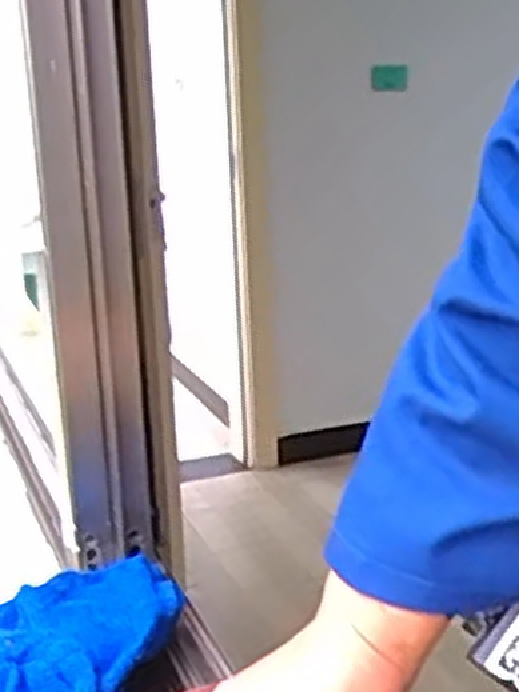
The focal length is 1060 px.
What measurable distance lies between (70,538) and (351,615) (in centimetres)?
34.1

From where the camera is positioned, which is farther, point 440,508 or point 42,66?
point 42,66

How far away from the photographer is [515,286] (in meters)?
0.391

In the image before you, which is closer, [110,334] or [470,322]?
[470,322]

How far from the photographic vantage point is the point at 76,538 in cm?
71.3

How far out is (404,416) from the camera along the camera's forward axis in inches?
16.62

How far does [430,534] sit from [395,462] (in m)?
0.031

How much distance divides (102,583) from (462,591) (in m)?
0.295

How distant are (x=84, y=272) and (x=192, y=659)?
10.07 inches

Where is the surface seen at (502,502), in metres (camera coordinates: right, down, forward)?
(0.090, 0.058, 0.401)

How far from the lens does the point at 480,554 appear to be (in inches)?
16.09

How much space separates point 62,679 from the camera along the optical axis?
0.533 metres

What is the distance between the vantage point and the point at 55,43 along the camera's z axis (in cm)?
63.1

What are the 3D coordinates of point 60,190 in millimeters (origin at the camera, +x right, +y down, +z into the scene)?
(-125, -98, 659)

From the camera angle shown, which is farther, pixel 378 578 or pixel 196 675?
pixel 196 675

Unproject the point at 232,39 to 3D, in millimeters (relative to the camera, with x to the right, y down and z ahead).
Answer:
(-72, -799, 2787)

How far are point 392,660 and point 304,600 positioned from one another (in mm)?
2438

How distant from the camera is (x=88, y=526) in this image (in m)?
0.719

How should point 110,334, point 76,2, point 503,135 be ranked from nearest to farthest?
1. point 503,135
2. point 76,2
3. point 110,334

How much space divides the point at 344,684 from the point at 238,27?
2.617 metres

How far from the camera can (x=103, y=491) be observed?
2.381 feet

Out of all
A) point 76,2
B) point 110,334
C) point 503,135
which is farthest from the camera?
point 110,334

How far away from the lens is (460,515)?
15.84 inches
